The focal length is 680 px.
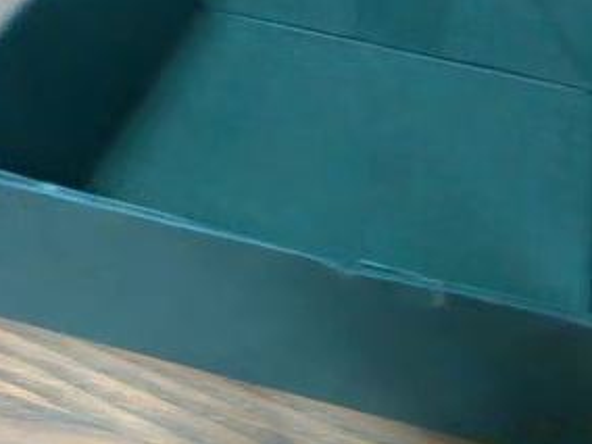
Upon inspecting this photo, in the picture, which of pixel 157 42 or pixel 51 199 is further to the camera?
pixel 157 42

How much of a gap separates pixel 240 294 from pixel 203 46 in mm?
179

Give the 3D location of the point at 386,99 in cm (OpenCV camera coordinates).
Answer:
(4.0, -5.4, 29.7)

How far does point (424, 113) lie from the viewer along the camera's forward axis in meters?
0.292

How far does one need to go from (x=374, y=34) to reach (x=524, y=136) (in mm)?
84

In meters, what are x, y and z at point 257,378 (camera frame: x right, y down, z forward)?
(-0.011, 0.049, 0.211)

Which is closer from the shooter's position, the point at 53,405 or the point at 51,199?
the point at 51,199

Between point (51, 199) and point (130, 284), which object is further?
point (130, 284)

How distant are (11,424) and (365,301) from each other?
125mm

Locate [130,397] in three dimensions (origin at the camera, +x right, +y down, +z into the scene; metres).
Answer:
(-0.051, 0.055, 0.216)

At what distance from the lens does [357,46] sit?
319 mm

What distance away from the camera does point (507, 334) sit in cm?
14.7

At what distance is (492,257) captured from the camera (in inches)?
9.66

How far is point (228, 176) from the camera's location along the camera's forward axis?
27.0 centimetres

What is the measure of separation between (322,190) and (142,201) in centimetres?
6.8

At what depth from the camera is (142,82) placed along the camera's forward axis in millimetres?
294

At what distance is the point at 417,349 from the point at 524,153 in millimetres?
144

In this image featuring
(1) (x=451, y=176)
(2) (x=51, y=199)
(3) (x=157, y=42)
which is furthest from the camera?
(3) (x=157, y=42)

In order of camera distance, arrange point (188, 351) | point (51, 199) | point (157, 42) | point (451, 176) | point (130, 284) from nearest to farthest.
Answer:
point (51, 199)
point (130, 284)
point (188, 351)
point (451, 176)
point (157, 42)

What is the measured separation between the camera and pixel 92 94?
25.7 centimetres

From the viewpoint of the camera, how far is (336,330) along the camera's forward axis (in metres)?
0.170

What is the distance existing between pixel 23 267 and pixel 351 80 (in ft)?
0.546

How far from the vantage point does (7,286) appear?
0.687ft
